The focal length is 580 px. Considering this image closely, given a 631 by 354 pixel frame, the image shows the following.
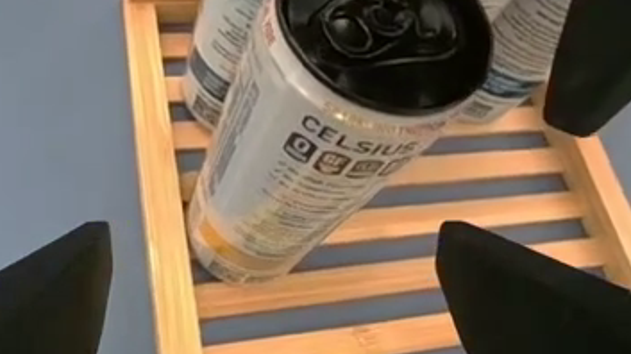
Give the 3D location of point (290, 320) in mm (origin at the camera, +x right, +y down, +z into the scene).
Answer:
(-12, 62, 255)

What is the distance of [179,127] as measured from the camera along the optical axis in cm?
27.7

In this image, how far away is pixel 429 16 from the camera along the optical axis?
138 mm

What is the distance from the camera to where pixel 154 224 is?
24.2 cm

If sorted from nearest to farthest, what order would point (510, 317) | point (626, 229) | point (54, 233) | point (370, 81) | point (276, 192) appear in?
point (510, 317) < point (370, 81) < point (276, 192) < point (54, 233) < point (626, 229)

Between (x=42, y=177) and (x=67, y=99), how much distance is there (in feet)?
0.142

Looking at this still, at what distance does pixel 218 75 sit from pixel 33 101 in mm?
95

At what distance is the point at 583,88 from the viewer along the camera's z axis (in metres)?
0.127

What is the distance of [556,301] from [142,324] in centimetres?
19.4

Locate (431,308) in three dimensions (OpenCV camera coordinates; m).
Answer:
(0.051, 0.060, 0.279)

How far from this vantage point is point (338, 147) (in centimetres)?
13.8

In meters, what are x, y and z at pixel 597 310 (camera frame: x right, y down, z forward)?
(0.033, 0.016, 0.076)

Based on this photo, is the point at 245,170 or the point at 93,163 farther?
the point at 93,163

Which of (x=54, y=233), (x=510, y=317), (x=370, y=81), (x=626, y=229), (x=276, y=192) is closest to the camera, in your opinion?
(x=510, y=317)

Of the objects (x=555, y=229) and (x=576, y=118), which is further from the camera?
(x=555, y=229)

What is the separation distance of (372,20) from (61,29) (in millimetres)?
211

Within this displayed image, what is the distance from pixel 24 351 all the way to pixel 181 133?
0.705 feet

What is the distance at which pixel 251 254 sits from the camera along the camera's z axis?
8.28 inches

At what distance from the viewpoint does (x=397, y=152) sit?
14.0 cm

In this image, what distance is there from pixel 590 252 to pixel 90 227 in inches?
11.13

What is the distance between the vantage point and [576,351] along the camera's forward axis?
78 mm

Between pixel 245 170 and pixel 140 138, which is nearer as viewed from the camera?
pixel 245 170

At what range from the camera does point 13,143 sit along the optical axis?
248 mm
